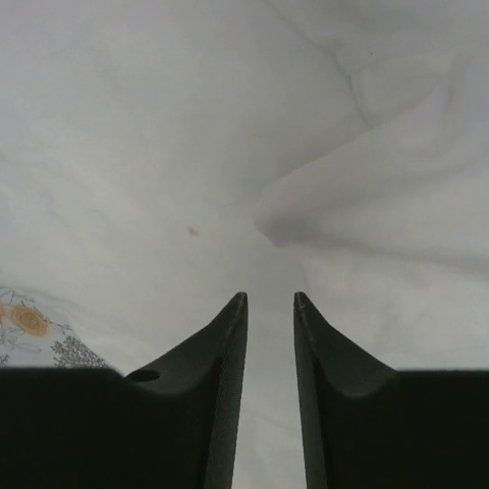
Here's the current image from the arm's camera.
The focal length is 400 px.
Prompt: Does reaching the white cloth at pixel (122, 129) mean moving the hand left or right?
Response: left

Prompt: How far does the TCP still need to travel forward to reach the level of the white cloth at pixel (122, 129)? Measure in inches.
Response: approximately 3.2 inches

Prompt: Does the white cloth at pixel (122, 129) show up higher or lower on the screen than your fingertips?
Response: higher

